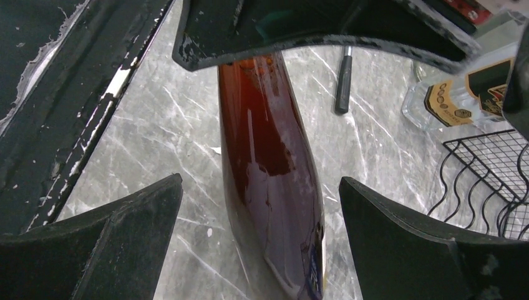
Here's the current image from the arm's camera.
the bottle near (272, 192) is the destination; in depth from the camera, the black tool handle goes closer
With respect to the fingertips, the black tool handle shows up on the right side of the frame.
The black tool handle is the target; the vertical direction the bottle needs to travel in the image is up.
